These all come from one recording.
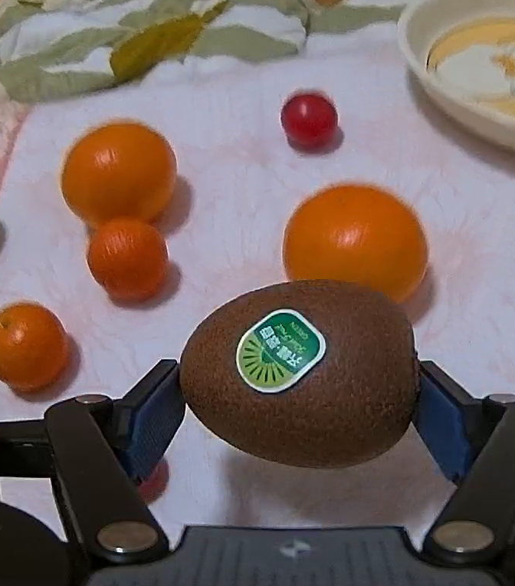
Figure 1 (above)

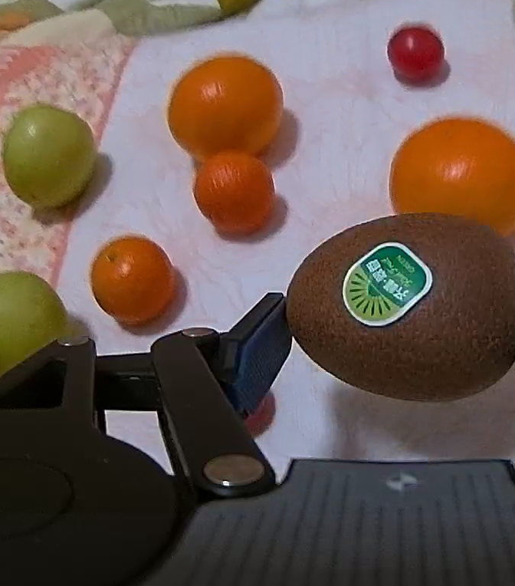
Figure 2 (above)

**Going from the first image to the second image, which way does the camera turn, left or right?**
Left

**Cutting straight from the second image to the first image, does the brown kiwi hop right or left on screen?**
Left

